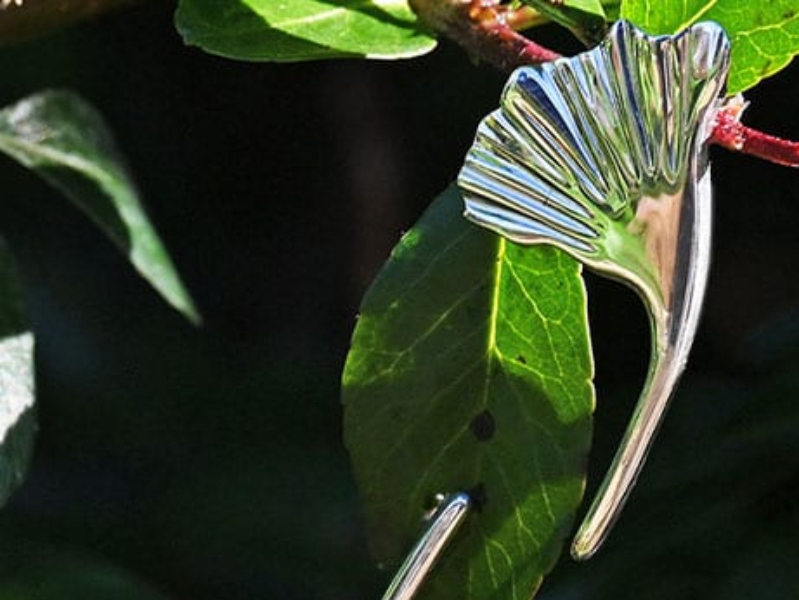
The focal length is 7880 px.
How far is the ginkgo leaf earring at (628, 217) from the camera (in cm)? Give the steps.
Edges: (625, 20), (571, 556)
Physical size ≈ 4.5 cm
Apparent size = √((625 − 571)² + (556 − 20)²) = 539 px
Depth = focal length × physical size / apparent size = 7880 × 4.5 / 539 = 65.8 cm
